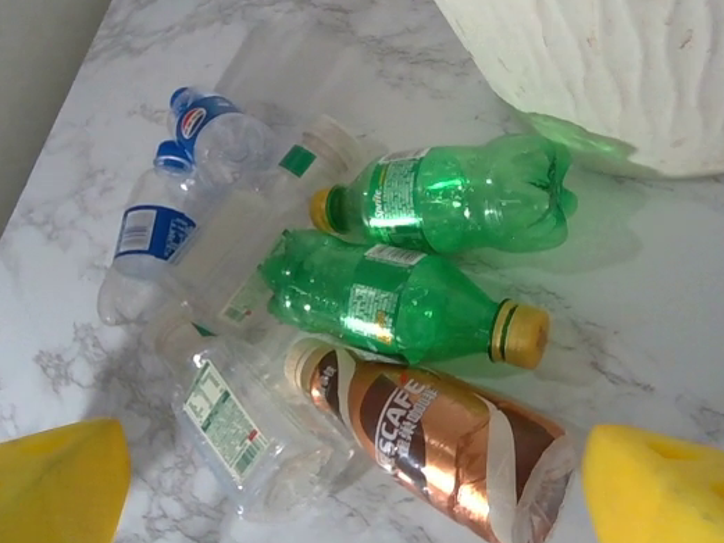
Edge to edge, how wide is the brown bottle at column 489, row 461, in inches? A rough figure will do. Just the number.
2

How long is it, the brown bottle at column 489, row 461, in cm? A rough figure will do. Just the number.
16

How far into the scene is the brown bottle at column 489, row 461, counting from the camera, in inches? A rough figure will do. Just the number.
9

